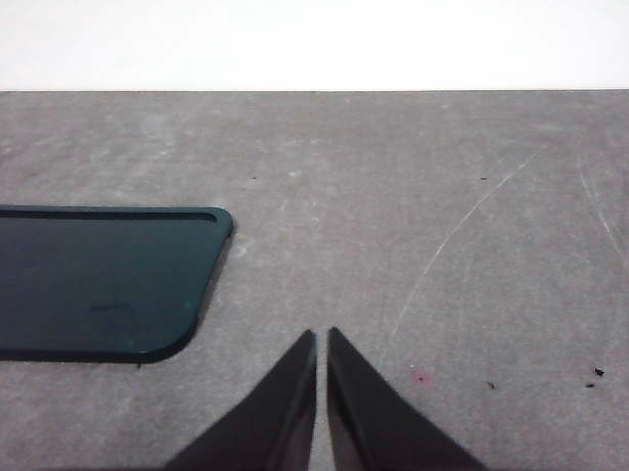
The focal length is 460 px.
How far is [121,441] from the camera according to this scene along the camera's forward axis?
225 mm

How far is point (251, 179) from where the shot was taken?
447mm

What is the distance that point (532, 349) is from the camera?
264mm

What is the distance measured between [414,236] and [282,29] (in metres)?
0.407

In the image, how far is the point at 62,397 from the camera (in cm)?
24.6

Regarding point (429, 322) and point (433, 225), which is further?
point (433, 225)

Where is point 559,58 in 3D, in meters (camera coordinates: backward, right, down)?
(-0.625, 0.333, -0.240)

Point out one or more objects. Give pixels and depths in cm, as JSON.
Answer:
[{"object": "flat black tray", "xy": [91, 281], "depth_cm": 32.1}]

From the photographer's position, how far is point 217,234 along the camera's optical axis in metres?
0.359

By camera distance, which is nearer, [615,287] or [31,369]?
[31,369]

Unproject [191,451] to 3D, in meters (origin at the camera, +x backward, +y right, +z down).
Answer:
(-0.072, -0.019, 0.033)

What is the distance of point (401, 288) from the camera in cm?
31.0

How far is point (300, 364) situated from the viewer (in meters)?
0.100

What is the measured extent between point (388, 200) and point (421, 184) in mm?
46

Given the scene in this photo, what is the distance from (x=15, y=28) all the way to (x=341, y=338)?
0.757m

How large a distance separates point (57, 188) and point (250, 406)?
0.431m

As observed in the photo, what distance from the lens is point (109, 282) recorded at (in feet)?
1.048

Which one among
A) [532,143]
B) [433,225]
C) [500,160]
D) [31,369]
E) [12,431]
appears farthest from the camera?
[532,143]
